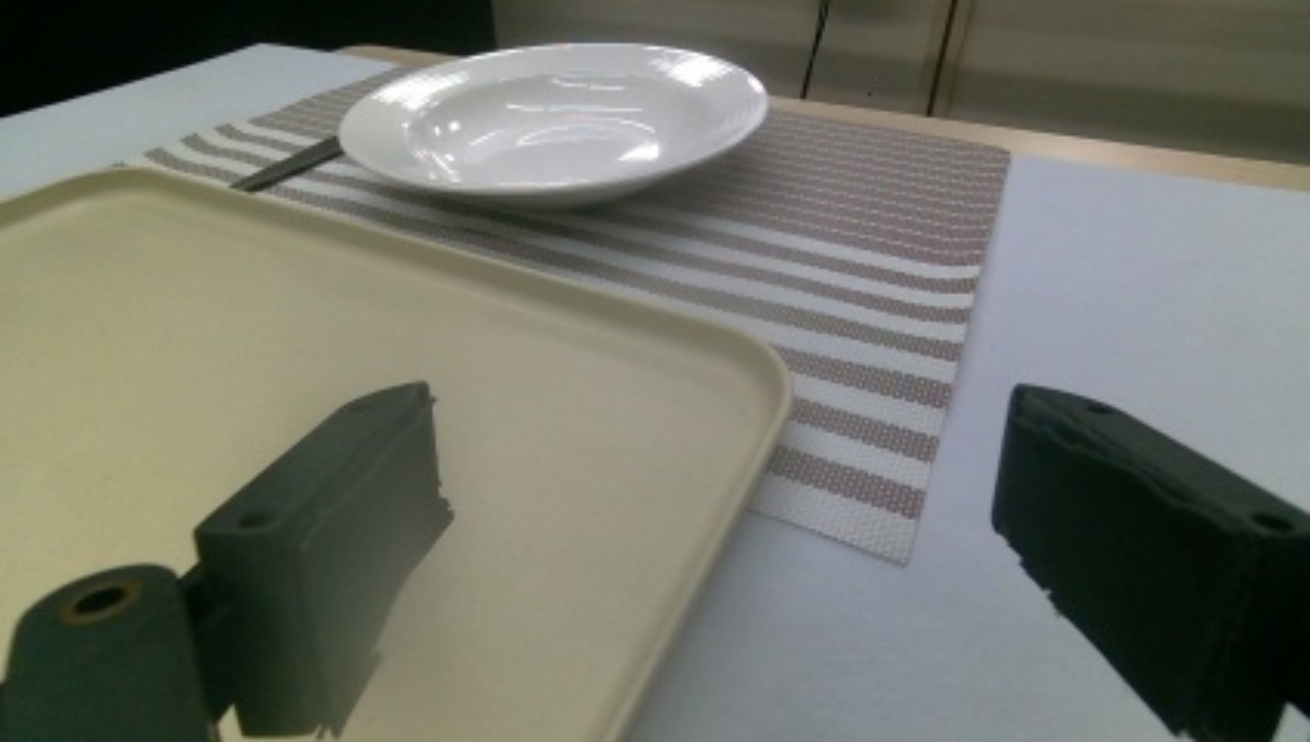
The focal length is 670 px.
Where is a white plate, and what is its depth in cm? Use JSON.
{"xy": [560, 125], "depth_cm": 38.5}
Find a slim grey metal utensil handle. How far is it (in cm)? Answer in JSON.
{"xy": [316, 156], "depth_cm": 37.6}
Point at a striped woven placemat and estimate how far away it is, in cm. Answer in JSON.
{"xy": [817, 239], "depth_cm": 28.6}
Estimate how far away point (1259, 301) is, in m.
0.245
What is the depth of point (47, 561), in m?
0.172
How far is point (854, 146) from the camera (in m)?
0.360
